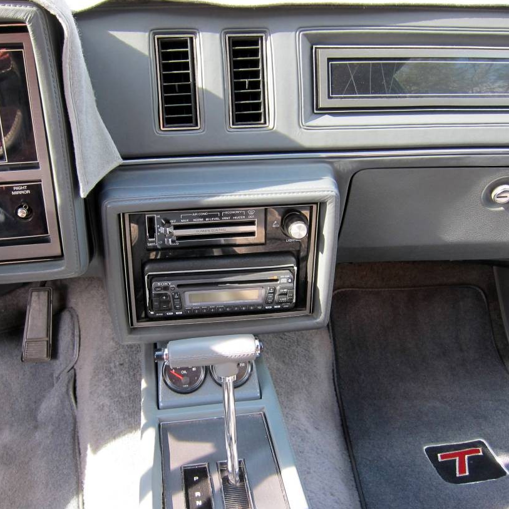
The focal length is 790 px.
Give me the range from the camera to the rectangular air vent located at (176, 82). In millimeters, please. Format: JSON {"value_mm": 945}
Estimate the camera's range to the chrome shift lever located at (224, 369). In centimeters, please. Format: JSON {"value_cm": 93}
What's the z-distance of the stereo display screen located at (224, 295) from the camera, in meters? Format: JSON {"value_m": 1.03}
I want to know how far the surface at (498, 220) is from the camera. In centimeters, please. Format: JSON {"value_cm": 110}
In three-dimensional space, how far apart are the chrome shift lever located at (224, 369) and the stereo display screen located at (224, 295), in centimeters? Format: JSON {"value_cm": 13}
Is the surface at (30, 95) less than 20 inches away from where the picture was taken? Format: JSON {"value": false}
